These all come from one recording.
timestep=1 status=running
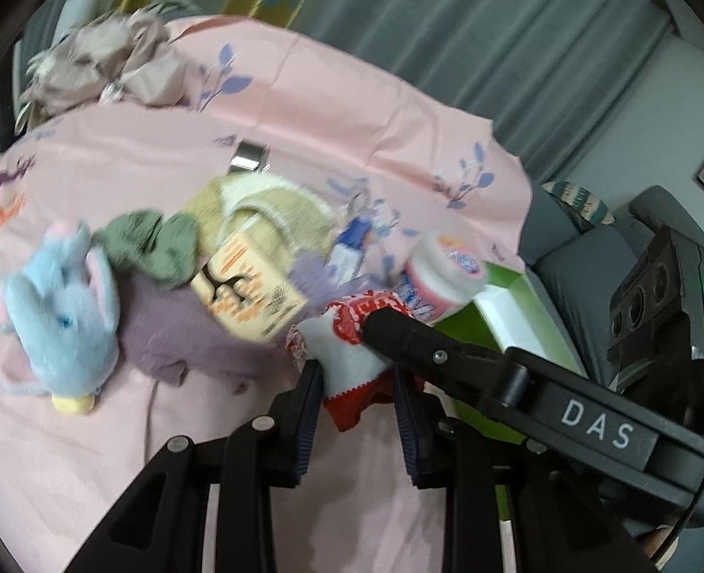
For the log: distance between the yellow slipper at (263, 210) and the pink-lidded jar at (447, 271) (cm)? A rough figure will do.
around 14 centimetres
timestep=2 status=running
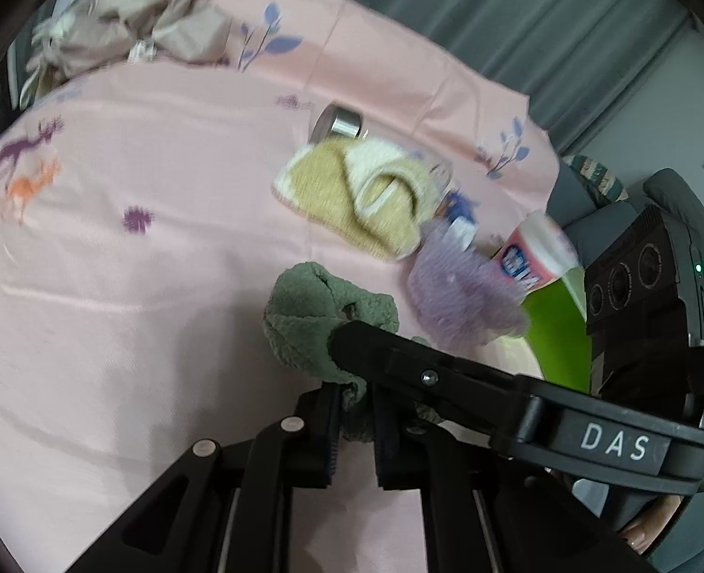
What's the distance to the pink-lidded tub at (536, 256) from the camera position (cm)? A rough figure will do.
around 21 centimetres
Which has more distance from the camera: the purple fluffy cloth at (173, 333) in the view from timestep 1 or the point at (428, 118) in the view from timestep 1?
the point at (428, 118) in the view from timestep 1
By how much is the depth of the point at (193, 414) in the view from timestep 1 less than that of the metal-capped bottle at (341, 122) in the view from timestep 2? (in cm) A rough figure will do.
10 centimetres
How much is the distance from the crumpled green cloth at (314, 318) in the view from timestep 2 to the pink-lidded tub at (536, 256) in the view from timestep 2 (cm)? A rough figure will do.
around 20 centimetres
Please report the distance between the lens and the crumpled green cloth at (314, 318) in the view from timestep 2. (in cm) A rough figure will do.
around 11 centimetres
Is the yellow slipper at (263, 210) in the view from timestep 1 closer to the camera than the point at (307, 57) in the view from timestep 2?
yes
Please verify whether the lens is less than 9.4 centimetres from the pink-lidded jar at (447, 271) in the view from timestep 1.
no
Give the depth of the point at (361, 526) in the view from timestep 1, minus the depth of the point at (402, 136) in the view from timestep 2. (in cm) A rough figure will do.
-32 centimetres
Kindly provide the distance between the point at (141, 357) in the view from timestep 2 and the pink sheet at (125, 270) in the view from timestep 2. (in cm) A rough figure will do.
around 5 centimetres
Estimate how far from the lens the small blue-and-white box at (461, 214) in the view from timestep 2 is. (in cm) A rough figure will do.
around 24 centimetres
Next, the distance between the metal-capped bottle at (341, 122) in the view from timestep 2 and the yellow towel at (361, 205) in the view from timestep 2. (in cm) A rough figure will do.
around 11 centimetres
